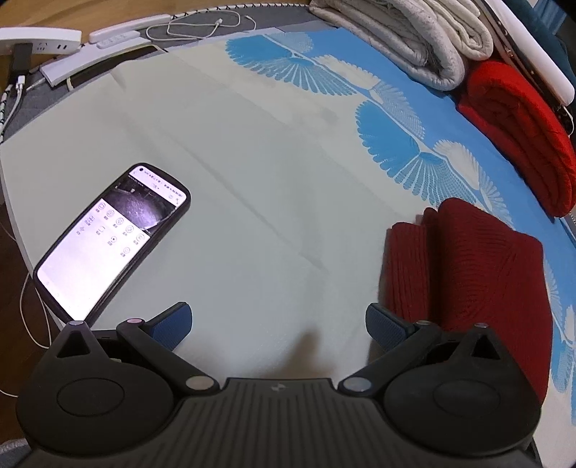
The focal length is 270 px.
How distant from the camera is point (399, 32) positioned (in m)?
0.551

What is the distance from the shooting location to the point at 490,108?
0.537m

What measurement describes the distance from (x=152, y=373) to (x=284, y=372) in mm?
156

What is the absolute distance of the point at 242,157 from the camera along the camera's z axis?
28.3 cm

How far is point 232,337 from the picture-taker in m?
0.199

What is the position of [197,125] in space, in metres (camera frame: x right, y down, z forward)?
(-0.100, -0.137, 0.289)

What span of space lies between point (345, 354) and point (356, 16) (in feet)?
2.944

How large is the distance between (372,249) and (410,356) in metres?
0.211

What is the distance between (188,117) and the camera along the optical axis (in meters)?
0.291

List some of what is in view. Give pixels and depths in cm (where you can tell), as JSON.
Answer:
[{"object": "dark red knit garment", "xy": [468, 281]}, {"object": "lit phone", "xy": [108, 241], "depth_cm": 19.3}, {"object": "bright red folded knit", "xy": [522, 137]}, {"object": "pale sheet", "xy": [252, 180], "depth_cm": 27.2}]

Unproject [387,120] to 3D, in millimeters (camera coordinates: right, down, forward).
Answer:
(187, -212, 414)

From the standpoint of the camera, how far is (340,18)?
2.039 feet

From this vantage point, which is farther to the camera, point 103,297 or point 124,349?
point 103,297

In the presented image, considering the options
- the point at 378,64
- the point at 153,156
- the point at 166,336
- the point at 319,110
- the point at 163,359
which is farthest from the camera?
the point at 378,64

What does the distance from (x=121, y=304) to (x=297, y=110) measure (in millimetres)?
325

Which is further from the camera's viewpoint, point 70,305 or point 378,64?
point 378,64

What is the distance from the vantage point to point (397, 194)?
12.86 inches

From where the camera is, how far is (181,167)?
25.7 cm
